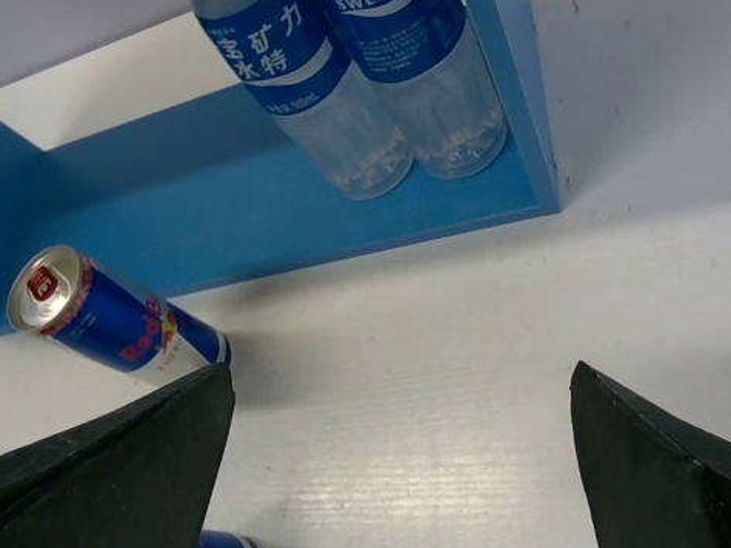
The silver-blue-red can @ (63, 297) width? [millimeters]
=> About 48 mm
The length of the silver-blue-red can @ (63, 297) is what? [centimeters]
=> About 13.9 cm
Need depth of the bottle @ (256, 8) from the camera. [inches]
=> About 11.4 in
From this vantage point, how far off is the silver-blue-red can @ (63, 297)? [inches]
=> About 12.4 in
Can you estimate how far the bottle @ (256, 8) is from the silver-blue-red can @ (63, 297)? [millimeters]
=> About 178 mm
